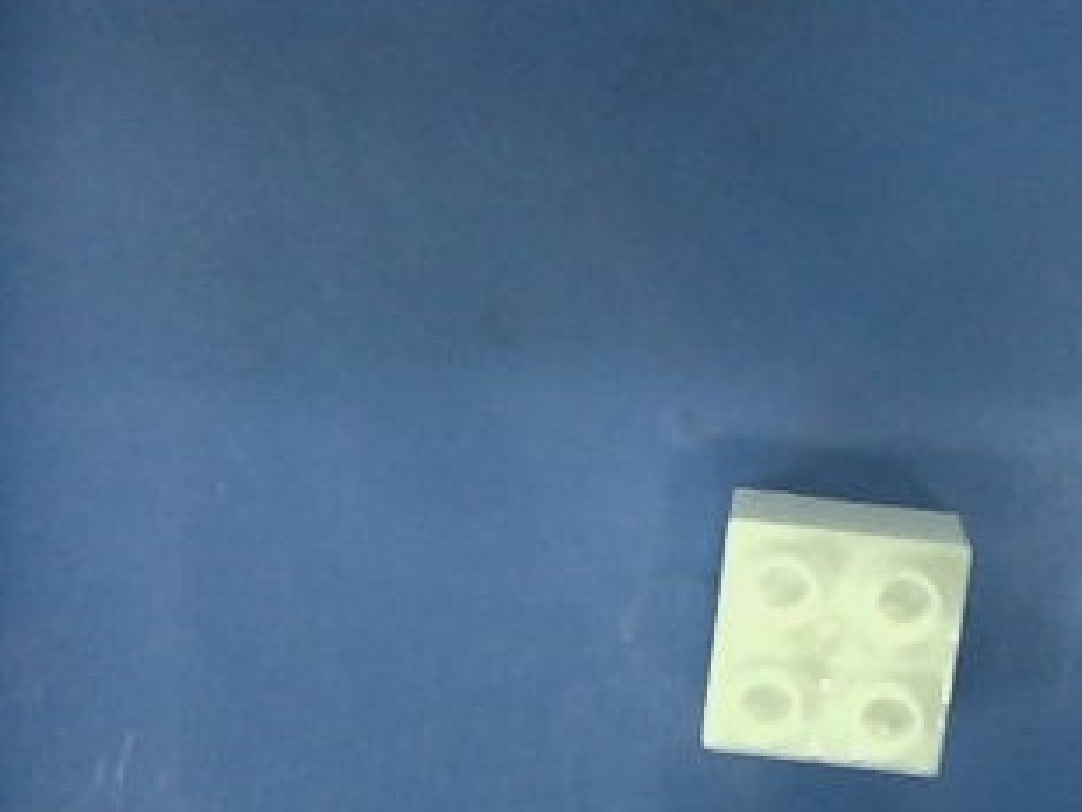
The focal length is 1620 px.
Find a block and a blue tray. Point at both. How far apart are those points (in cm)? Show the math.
Block: pixel (842, 593), depth ≈ 21.3 cm
Blue tray: pixel (344, 85), depth ≈ 22.3 cm
Gap across the image ≈ 9.6 cm
Depth gap = 22.3 - 21.3 = 1.0 cm
Straight-line distance = √(gap across the image² + depth gap²) = √(9.6² + 1.0²) = 9.7 cm
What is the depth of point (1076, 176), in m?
0.222
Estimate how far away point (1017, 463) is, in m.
0.229
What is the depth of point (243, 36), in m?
0.222
